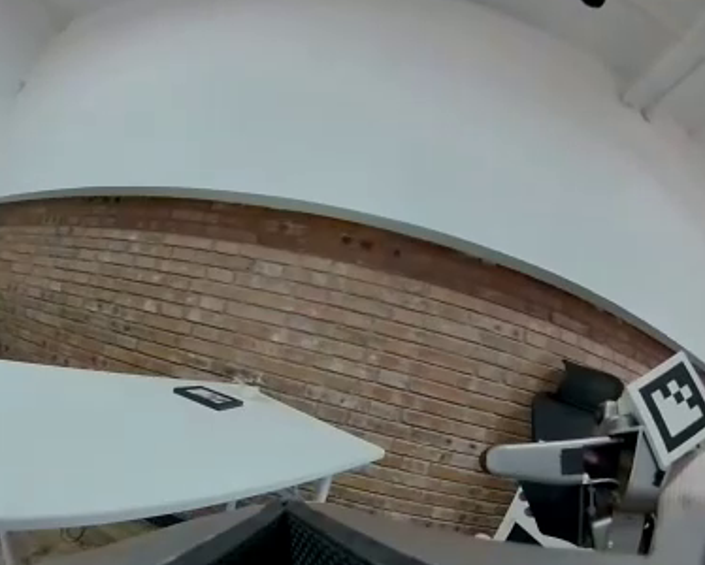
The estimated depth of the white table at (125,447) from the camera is 25.8 centimeters.
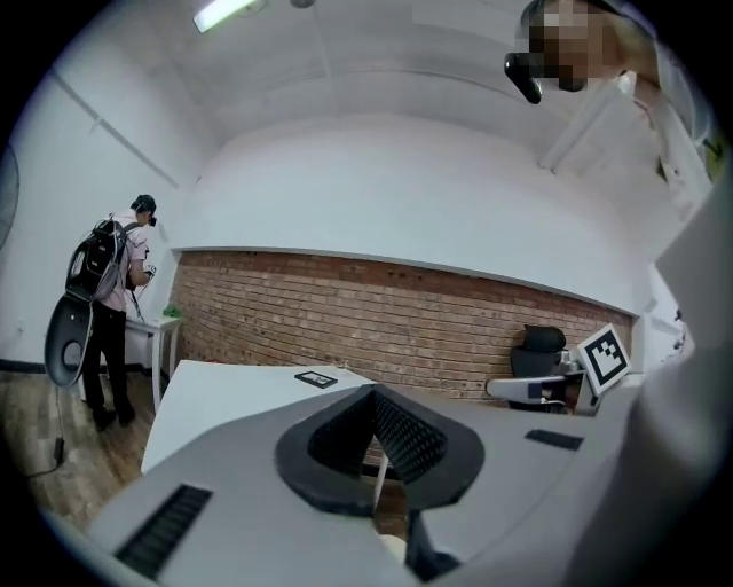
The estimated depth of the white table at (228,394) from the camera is 38.1 centimeters.
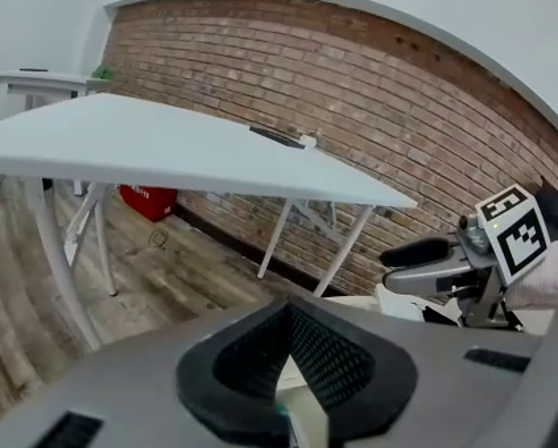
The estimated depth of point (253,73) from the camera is 81.8 centimeters.
